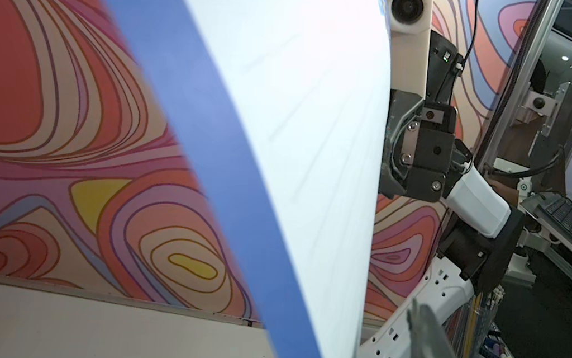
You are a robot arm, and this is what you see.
depth at pixel 516,27:
648 millimeters
greater camera distance (pixel 480,330, pixel 27,332):
pixel 480,330
farther target (pixel 480,207, pixel 212,349):
pixel 212,349
viewer distance to pixel 199,319:
777 millimeters
